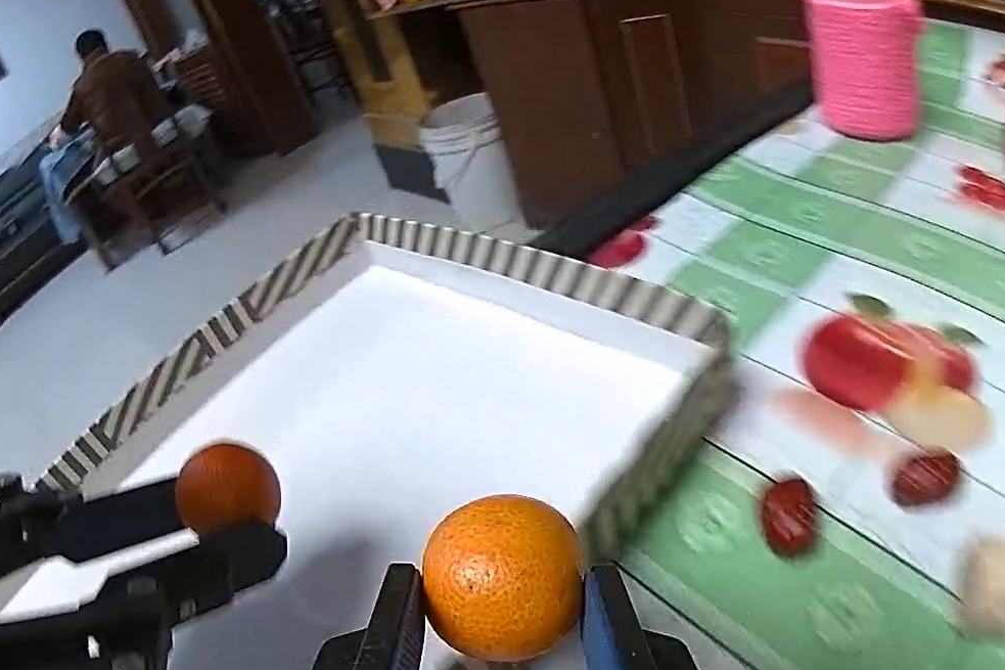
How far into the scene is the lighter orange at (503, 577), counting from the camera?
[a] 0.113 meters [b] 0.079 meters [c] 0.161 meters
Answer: a
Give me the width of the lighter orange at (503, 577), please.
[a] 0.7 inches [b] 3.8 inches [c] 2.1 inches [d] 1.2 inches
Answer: d
